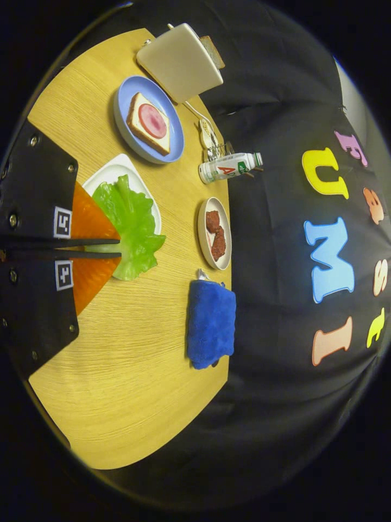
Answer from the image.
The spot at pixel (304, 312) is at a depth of 22.4 inches.
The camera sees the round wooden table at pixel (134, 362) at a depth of 8.3 inches.
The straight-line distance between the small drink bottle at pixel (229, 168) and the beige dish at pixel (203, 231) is 8.2 inches.
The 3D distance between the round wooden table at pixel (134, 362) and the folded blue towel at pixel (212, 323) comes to 7.8 inches.
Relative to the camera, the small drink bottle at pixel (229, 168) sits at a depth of 17.3 inches.
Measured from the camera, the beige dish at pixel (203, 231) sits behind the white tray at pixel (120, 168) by 8.6 inches.
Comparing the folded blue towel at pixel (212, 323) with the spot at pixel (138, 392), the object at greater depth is the folded blue towel at pixel (212, 323).
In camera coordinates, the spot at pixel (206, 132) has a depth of 20.8 inches.
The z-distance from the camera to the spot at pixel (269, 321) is 25.3 inches.
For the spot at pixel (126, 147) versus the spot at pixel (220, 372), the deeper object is the spot at pixel (220, 372).
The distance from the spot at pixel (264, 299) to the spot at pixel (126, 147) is 28.3 inches.
